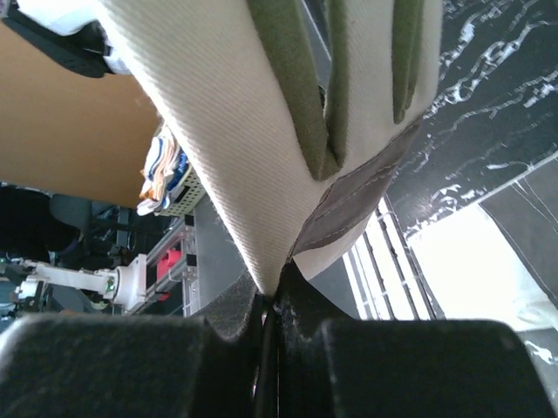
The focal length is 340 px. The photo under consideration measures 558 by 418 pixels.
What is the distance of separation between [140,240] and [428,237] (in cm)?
287.5

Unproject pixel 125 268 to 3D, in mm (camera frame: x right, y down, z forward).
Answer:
(-466, 169, 1026)

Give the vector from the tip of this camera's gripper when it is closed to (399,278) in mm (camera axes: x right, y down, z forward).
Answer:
(147, 59, 262)

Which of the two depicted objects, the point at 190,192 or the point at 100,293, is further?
the point at 100,293

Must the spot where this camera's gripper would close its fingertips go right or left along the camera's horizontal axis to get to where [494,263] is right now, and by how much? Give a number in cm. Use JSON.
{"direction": "right", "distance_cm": 21.5}

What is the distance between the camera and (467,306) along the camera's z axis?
1.131 ft

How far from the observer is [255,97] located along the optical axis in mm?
82

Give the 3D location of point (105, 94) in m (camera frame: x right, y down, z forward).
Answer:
(-0.502, -0.341, 0.975)

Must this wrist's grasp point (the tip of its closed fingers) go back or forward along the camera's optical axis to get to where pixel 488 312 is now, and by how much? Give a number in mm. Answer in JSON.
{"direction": "forward", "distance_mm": 180}

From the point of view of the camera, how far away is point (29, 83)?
0.90 m

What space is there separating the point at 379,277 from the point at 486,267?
0.412 feet

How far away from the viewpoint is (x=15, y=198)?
7.481ft

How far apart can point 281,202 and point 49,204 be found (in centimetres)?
282.2

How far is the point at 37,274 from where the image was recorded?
3.213 feet

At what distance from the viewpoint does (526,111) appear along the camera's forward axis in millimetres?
340

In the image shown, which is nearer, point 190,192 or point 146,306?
point 190,192

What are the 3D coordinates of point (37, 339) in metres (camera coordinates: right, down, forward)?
(-0.023, 0.012, 0.032)

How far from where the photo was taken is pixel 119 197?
4.243 feet

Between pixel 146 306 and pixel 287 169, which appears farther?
pixel 146 306

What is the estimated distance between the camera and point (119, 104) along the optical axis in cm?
101.0

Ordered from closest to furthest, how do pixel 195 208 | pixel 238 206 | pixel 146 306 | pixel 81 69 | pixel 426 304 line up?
pixel 238 206, pixel 426 304, pixel 81 69, pixel 195 208, pixel 146 306

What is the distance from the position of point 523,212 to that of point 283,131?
0.33m

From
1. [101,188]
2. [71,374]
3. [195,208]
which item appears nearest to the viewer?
[71,374]

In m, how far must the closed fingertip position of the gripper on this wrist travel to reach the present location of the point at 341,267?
0.35

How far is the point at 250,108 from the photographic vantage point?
8.2 cm

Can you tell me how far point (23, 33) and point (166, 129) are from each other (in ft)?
1.38

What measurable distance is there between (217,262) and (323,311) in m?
0.69
